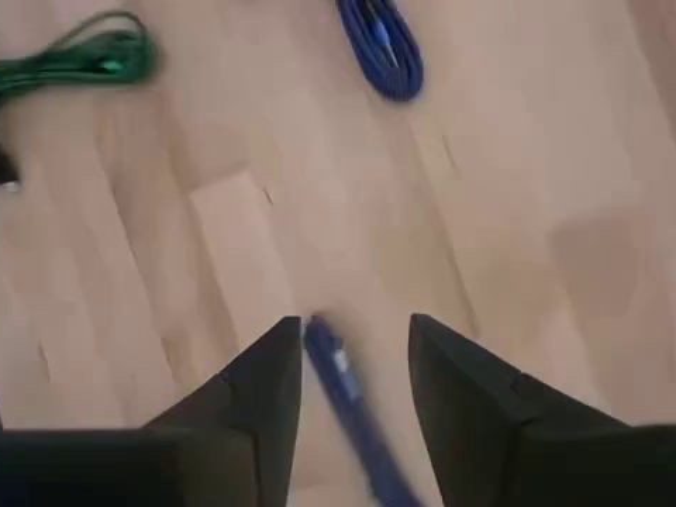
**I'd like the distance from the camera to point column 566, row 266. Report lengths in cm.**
Maybe 23.5 centimeters.

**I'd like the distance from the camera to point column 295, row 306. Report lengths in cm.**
Maybe 26.5 centimeters.

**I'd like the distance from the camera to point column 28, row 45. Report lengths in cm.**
Maybe 28.7 centimeters.

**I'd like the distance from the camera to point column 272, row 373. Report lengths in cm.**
Maybe 7.4 centimeters.

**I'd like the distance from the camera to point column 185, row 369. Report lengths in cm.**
Maybe 28.3 centimeters.

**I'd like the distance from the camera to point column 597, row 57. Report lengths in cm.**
Maybe 22.5 centimeters.

